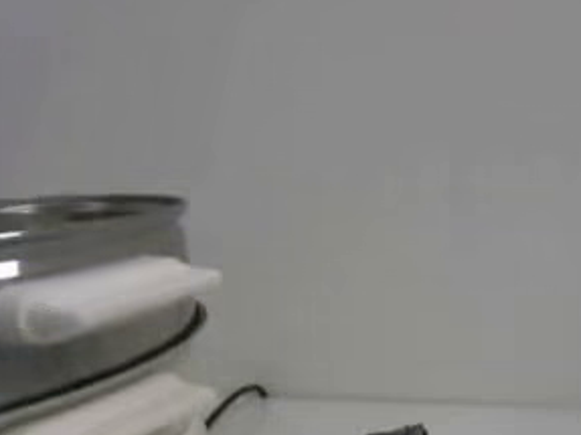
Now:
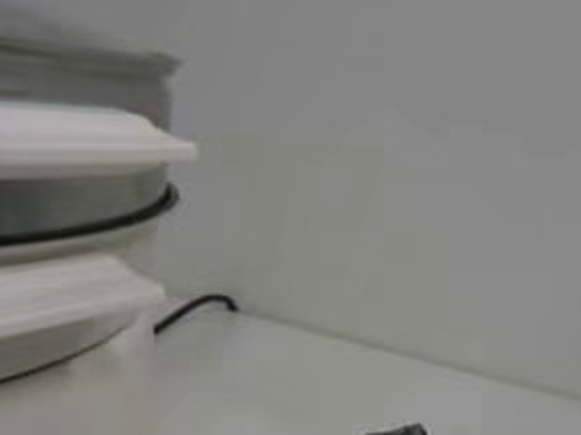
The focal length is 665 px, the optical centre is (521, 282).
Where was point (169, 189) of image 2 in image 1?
[197, 306]
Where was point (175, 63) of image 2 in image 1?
[183, 204]
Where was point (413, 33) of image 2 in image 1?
[374, 121]
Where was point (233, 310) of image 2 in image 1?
[265, 396]
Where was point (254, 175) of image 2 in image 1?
[261, 272]
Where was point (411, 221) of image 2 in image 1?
[407, 284]
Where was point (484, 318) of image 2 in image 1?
[490, 355]
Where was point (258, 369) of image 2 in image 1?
out of view
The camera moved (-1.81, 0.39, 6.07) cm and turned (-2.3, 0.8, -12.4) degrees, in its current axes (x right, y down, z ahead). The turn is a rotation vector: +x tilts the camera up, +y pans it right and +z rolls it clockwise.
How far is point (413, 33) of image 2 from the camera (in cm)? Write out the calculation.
In image 1: (374, 121)
Lens distortion: small
With the camera's turn undone = (374, 121) rotated by (2.3, -0.8, 12.4) degrees = (404, 63)
Parallax in y = 63 − 33 = 30 px
Pixels from centre = 63 − 282 = -219 px
Depth = (focal length × move down − pixels from centre × move ahead) / parallax = (665 × 0.39 − (-219) × 6.07) / 30 = (259.35 − (-1329.33)) / 30 = 1588.68 / 30 = 53.0 cm
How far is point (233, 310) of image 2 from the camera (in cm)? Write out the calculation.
In image 1: (265, 396)
Lens distortion: small
With the camera's turn undone = (265, 396) rotated by (2.3, -0.8, 12.4) degrees = (240, 311)
Parallax in x = 240 − 233 = 7 px, too small to triangulate
Estimated depth ≈ 60.2 cm
